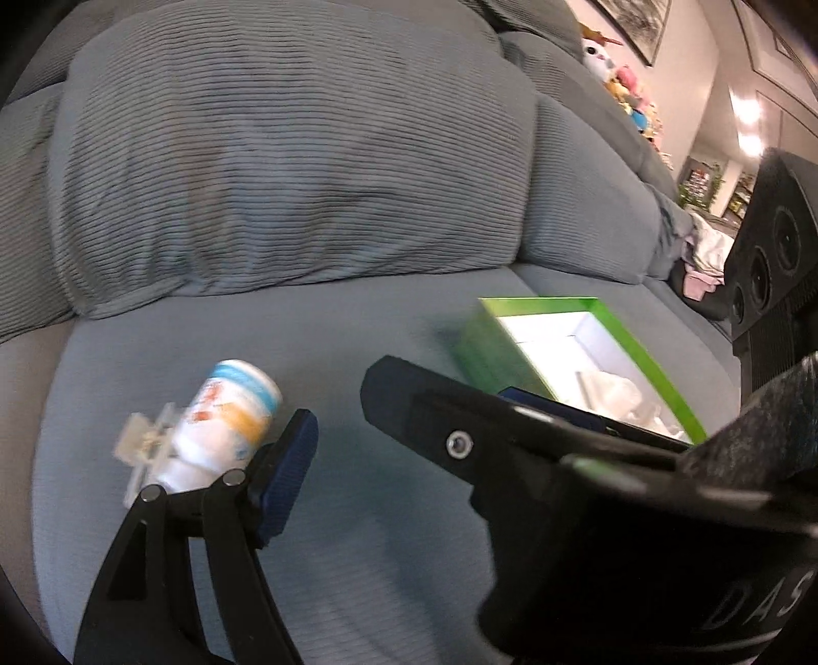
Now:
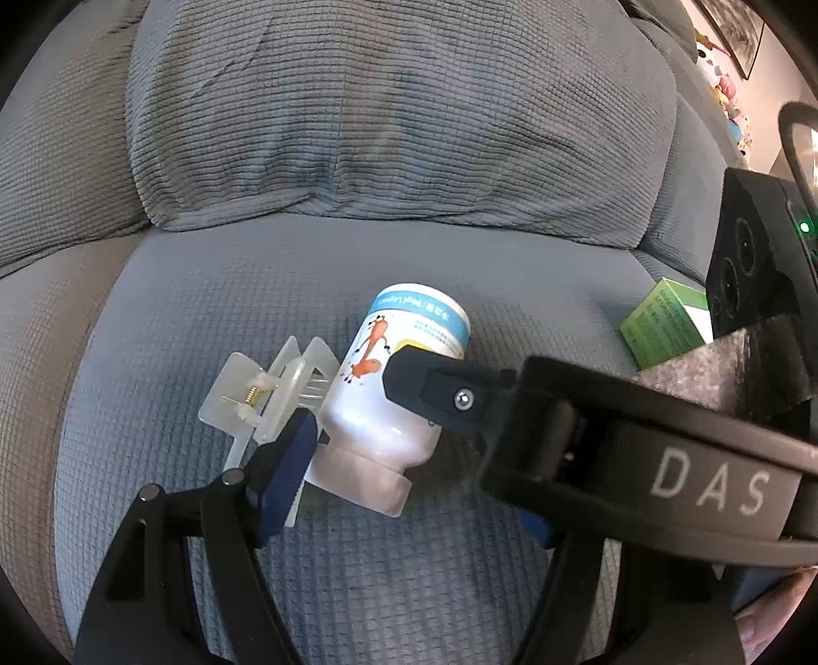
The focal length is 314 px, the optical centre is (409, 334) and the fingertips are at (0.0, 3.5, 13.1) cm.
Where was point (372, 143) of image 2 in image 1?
[218, 234]
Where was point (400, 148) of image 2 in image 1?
[240, 232]
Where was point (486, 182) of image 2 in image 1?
[318, 244]
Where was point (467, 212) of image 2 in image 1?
[310, 272]
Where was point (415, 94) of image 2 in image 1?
[242, 186]
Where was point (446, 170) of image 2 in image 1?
[280, 244]
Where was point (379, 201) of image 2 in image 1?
[234, 278]
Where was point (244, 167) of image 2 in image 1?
[134, 266]
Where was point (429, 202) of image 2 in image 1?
[275, 272]
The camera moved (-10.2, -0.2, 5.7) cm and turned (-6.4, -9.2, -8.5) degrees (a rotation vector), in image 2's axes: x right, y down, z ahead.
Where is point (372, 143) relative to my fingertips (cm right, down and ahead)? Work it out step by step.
In image 1: (218, 234)
Lens distortion: too large to triangulate
Depth ≈ 21.7 cm
Right of the camera ≈ -3.0 cm
Down from the camera ≈ -15.3 cm
From the fingertips = (right, down, depth) - fingertips = (-3.0, -15.3, 21.7) - (0.0, 3.5, 13.1) = (-3.0, -18.8, 8.6) cm
Between the fingers? no
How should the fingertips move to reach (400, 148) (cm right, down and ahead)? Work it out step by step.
In image 1: (240, 232)
Lens distortion: too large to triangulate
Depth ≈ 22.5 cm
Right of the camera ≈ -0.8 cm
Down from the camera ≈ -15.3 cm
From the fingertips = (right, down, depth) - fingertips = (-0.8, -15.3, 22.5) - (0.0, 3.5, 13.1) = (-0.8, -18.8, 9.4) cm
Between the fingers? no
